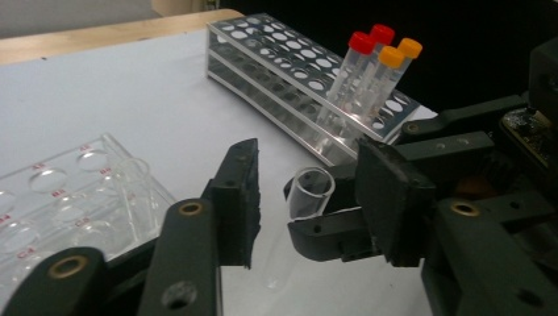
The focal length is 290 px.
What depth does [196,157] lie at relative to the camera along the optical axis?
0.28 m

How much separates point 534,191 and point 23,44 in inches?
21.38

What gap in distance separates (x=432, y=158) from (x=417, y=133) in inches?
0.88

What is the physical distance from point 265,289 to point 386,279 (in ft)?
0.34

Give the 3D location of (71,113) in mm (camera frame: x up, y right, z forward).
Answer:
(45, -210, 288)

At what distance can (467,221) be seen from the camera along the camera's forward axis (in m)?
0.06

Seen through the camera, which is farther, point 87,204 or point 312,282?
point 312,282

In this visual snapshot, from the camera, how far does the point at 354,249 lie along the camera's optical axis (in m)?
0.10

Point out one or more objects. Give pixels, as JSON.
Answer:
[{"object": "clear tube", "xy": [303, 198]}]

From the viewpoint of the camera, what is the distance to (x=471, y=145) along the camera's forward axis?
0.355 ft

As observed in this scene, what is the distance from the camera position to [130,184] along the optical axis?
16.6 centimetres

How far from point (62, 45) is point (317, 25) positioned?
92.8 cm

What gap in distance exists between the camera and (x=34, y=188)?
0.15 m

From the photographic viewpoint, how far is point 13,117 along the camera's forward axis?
0.880 ft

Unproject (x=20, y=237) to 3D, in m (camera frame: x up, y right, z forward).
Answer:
(-0.037, -0.122, 0.134)

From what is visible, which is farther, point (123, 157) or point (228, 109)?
point (228, 109)

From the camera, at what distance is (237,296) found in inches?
8.00

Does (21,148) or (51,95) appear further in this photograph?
(51,95)
